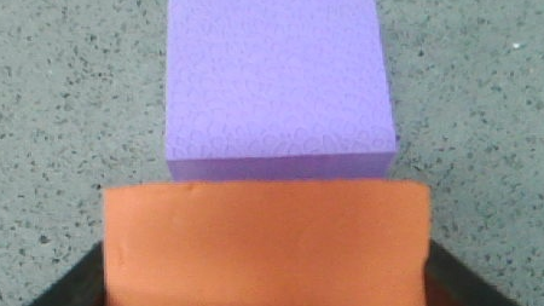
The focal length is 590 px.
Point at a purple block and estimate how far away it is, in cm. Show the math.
Pixel: (277, 91)
Endpoints: (168, 77), (385, 72)
Size in the image = √((385 − 168)² + (77 − 72)²) = 217 px
Actual size ≈ 5.9 cm
Depth = focal length × actual size / size in the image = 590 × 5.9 / 217 = 16.0 cm
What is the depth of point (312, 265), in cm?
10.1
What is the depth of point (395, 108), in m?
0.224
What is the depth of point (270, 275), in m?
0.100
